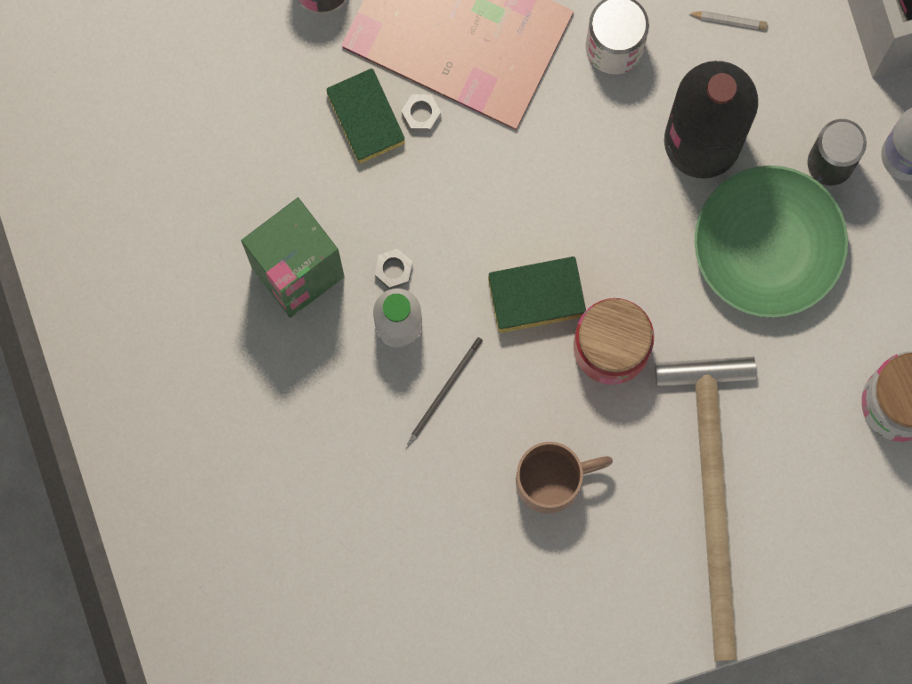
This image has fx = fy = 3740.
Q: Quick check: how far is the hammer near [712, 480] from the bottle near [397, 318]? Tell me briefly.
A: 0.40 meters or so.
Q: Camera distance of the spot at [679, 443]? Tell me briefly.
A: It's about 4.17 meters away.
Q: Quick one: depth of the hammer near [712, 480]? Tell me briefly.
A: Approximately 4.14 meters.
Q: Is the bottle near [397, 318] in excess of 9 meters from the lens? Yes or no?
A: no
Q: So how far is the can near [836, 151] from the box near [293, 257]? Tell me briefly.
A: About 0.61 meters, straight-line.
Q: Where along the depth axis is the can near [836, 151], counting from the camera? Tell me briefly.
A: Around 4.08 meters.
